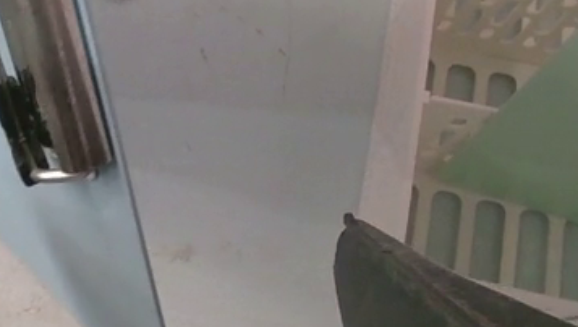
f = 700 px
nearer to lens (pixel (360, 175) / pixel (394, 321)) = pixel (394, 321)
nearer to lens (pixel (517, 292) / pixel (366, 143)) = pixel (517, 292)
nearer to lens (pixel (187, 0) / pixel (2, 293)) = pixel (2, 293)
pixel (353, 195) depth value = 41.1 cm
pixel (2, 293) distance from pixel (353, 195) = 20.4 cm
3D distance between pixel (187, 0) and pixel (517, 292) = 25.2 cm
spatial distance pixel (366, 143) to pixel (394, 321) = 30.9 cm
